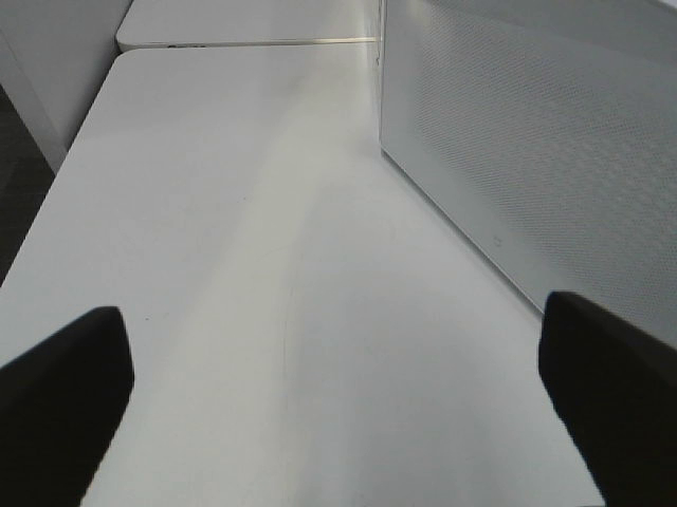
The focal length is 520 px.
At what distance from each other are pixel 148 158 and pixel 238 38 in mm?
252

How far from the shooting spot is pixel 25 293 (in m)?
0.45

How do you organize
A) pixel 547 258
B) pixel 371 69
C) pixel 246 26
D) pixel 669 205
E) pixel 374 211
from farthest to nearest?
1. pixel 246 26
2. pixel 371 69
3. pixel 374 211
4. pixel 547 258
5. pixel 669 205

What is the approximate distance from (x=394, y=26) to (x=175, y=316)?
11.75 inches

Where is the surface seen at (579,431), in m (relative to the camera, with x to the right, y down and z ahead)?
(0.050, 0.041, 0.108)

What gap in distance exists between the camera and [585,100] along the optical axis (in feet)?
0.95

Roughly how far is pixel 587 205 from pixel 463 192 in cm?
13.0

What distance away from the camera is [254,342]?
40.9 cm

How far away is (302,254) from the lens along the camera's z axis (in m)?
0.47

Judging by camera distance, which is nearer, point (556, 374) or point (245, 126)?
point (556, 374)

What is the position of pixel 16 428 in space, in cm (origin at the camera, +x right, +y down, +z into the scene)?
(-4.9, 3.1, 8.1)

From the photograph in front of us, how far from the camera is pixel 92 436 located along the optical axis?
10.5cm

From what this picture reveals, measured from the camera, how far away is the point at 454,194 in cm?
45.4

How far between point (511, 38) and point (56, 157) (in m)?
0.52

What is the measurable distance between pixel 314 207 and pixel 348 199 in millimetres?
34

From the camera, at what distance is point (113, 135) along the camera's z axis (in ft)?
1.94

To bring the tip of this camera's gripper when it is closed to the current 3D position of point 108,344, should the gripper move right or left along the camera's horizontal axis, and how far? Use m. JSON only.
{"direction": "left", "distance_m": 0.048}

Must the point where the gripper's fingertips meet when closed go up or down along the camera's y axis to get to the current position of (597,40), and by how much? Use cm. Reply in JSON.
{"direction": "up", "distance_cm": 12.8}

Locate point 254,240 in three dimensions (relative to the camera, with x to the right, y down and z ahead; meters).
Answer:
(-0.075, 0.009, 0.478)

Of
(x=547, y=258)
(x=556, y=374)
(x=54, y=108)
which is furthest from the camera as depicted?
(x=54, y=108)

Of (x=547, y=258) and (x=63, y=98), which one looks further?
(x=63, y=98)

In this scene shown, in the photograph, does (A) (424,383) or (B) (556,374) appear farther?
(A) (424,383)

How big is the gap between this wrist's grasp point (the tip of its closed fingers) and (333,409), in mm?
268

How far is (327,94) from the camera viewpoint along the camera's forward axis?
2.050ft

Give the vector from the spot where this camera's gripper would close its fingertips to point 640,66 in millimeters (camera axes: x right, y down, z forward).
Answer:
(145, -110, 130)

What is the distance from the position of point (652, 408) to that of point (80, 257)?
48.0 centimetres

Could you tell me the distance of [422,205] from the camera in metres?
0.50
